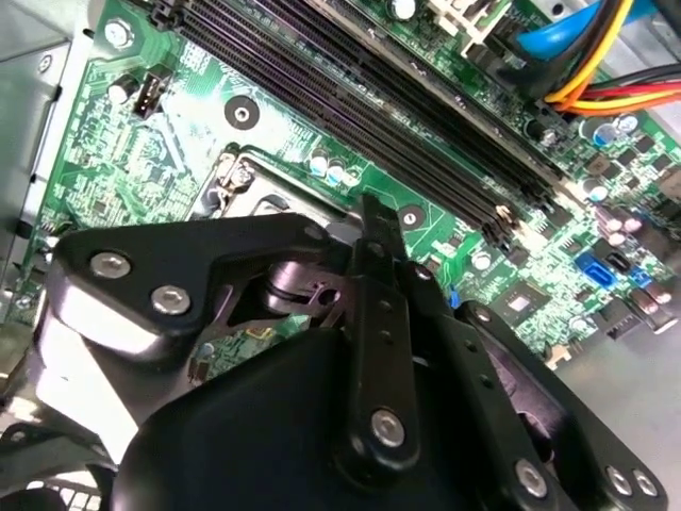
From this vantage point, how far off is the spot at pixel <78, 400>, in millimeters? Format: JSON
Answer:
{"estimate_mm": 73}
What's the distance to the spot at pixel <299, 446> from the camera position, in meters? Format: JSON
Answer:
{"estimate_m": 0.064}
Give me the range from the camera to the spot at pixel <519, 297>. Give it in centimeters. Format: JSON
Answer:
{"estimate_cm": 19.4}
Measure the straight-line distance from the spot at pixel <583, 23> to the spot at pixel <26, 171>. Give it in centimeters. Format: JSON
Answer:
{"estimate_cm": 19.0}
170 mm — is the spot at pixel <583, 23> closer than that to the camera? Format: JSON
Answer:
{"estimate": true}
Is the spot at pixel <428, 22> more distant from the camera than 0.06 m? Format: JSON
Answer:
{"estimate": true}
